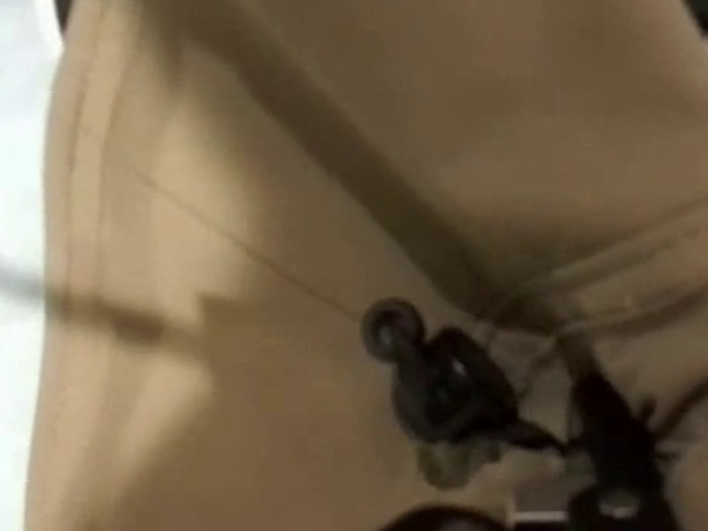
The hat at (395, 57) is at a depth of 0.15 m.
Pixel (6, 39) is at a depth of 0.20 m.
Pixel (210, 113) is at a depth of 0.18 m.
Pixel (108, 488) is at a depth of 0.20 m.
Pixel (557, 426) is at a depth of 0.16 m.
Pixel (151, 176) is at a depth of 0.18 m.
